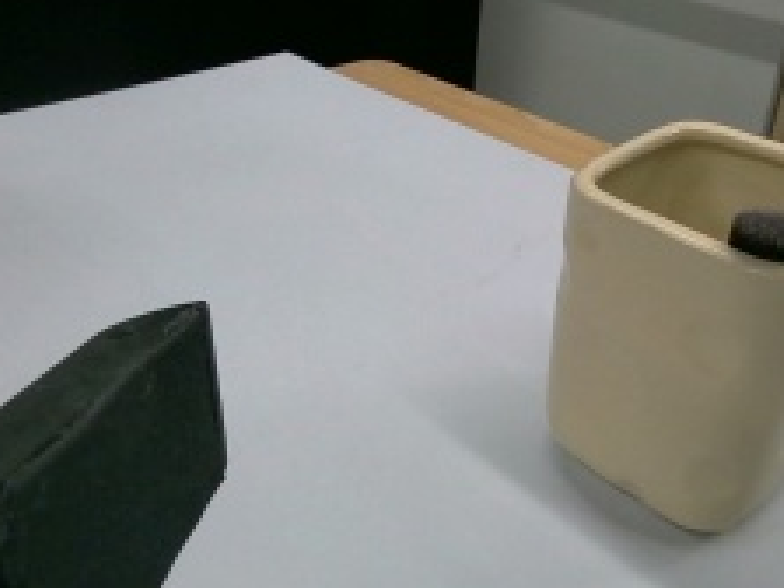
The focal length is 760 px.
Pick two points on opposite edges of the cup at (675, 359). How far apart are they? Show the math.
Real span ≈ 12.5 cm
Endpoints: (627, 491), (756, 139)
Span in the image = sqrt((756 - 627)^2 + (491 - 139)^2) = 375 px
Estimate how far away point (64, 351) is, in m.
0.31
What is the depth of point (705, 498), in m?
0.23
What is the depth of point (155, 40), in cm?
116.0
